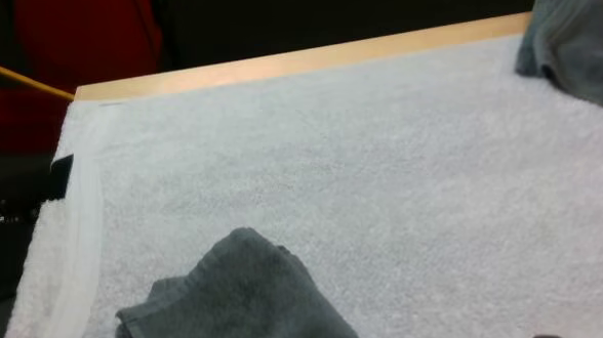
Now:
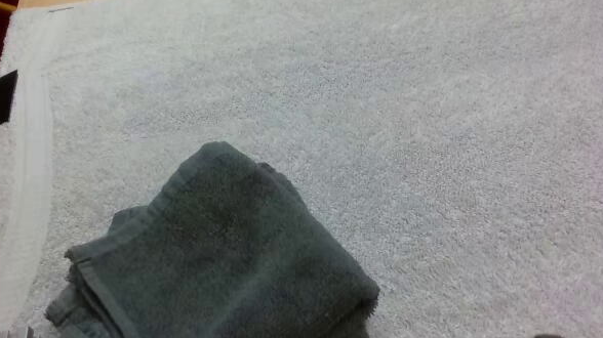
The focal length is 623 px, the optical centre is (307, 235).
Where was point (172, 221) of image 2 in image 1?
[205, 291]
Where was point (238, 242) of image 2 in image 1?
[259, 311]
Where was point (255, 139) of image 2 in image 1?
[274, 225]
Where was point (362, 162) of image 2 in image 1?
[363, 249]
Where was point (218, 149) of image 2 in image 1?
[245, 233]
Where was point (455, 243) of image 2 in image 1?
[438, 321]
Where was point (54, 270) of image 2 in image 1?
[100, 328]
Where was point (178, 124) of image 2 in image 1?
[210, 209]
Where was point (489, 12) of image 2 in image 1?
[474, 130]
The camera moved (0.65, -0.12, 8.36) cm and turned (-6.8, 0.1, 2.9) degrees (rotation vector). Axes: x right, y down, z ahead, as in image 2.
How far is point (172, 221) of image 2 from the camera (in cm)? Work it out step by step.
In image 1: (205, 291)
Lens distortion: small
Without the rotation = (205, 291) rotated by (6.8, -0.1, -2.9) degrees = (205, 222)
Shift in x = 205 - 172 = 33 px
Pixels from centre = 205 - 307 = -102 px
Depth = (focal length * move right - pixels from centre * move ahead) / shift = (623 * 0.65 - (-102) * 8.36) / 33 = (404.95 - (-852.72)) / 33 = 1257.67 / 33 = 38.1 cm
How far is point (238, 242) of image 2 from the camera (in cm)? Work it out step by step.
In image 1: (259, 311)
Lens distortion: small
Without the rotation = (259, 311) rotated by (6.8, -0.1, -2.9) degrees = (260, 239)
Shift in x = 260 - 238 = 22 px
Pixels from centre = 260 - 307 = -47 px
Depth = (focal length * move right - pixels from centre * move ahead) / shift = (623 * 0.65 - (-47) * 8.36) / 22 = (404.95 - (-392.92)) / 22 = 797.87 / 22 = 36.3 cm
